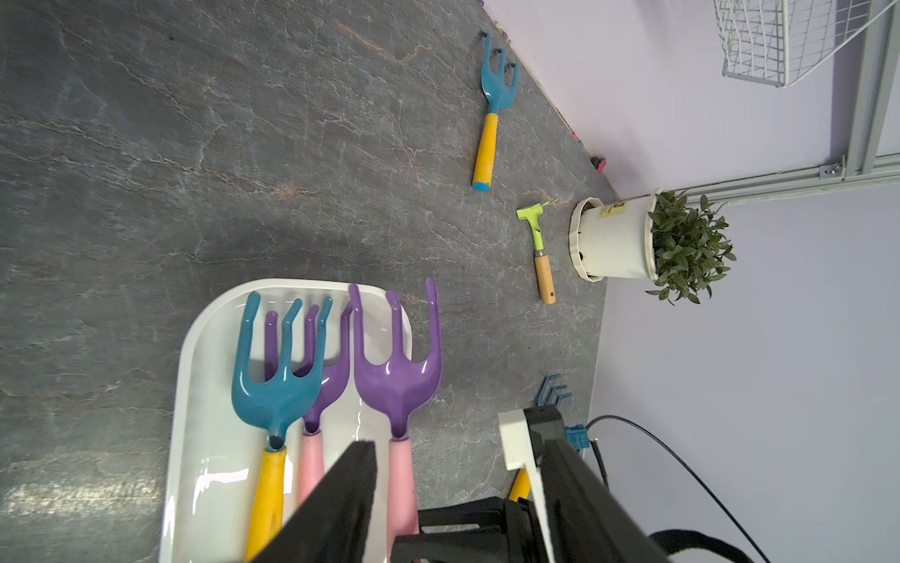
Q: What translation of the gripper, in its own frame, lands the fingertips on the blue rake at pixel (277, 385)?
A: 14.3 cm left, then 10.2 cm down, then 13.0 cm forward
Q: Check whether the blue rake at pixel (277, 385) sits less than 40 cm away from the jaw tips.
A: yes
